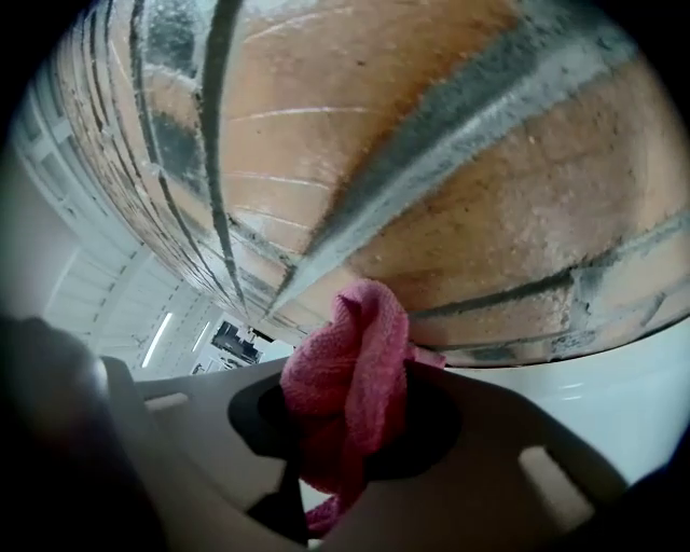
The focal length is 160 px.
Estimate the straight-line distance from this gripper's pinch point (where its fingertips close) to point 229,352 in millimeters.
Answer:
4486

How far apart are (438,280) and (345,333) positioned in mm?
46

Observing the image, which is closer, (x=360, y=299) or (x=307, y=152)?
(x=307, y=152)

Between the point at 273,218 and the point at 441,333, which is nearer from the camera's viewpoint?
the point at 273,218

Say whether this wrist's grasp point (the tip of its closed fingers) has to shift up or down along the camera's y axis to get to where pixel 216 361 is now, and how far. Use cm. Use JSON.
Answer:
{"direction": "down", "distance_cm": 212.0}

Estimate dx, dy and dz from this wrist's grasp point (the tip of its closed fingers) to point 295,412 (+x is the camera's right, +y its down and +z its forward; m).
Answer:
(-0.016, 0.010, -0.047)

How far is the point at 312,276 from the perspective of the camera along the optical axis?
0.09 m

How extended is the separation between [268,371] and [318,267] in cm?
5.8

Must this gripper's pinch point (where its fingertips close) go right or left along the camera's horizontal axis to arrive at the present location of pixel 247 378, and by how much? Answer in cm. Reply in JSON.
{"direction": "left", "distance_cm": 4.0}

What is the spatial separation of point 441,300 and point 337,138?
0.217 ft

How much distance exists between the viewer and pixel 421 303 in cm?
7.0

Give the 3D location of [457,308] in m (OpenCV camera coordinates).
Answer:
(0.048, 0.016, 0.063)

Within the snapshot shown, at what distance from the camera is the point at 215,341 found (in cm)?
319.6

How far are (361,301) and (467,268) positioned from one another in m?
0.05

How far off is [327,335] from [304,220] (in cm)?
5.1

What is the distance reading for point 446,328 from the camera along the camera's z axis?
0.08m

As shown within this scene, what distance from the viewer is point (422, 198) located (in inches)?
1.29

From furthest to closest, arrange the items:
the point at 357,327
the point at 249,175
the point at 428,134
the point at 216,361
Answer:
the point at 216,361 > the point at 357,327 > the point at 249,175 > the point at 428,134

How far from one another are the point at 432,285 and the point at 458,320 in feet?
0.11

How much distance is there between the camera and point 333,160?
31 millimetres

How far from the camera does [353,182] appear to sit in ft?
0.12

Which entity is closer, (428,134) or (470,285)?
(428,134)

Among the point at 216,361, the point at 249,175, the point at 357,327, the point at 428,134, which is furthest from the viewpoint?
the point at 216,361

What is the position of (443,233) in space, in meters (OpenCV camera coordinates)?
(0.025, -0.010, 0.038)

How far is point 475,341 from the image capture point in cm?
8.3

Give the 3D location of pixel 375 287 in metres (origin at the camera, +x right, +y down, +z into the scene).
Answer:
(0.014, 0.007, 0.076)

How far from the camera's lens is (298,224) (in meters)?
0.06
